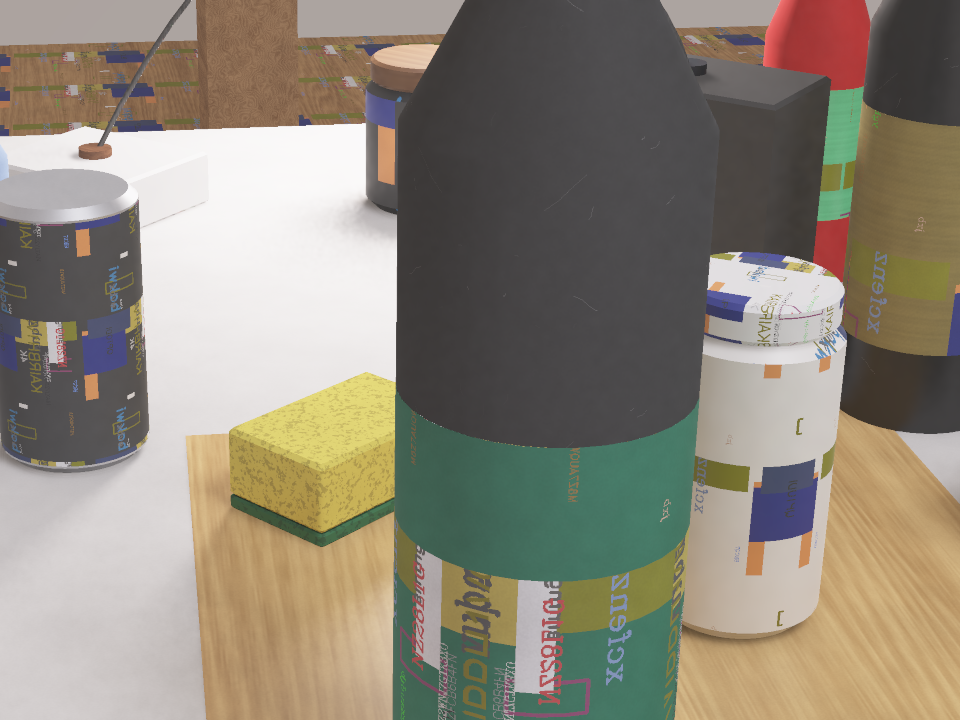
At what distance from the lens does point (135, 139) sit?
119.2cm

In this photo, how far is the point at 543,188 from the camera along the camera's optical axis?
477 millimetres

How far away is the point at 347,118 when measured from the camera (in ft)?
14.741

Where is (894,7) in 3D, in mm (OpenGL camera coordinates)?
(185, 157, -838)

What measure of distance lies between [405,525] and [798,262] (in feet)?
0.753

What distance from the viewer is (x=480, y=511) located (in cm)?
51.7

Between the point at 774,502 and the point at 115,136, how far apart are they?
64.4cm

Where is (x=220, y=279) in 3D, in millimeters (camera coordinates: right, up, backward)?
(-146, 45, -1059)

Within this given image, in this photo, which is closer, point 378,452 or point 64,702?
point 64,702

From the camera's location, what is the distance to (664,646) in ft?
1.808

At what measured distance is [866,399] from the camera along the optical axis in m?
0.896

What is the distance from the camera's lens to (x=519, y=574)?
520 mm

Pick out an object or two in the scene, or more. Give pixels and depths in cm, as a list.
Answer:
- sponge (319,461): 76.1 cm

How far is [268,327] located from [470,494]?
1.617ft

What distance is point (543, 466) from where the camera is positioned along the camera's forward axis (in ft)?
1.663

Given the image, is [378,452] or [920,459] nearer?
[378,452]

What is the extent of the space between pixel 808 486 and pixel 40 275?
0.331m

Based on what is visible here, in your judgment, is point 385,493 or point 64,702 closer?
point 64,702
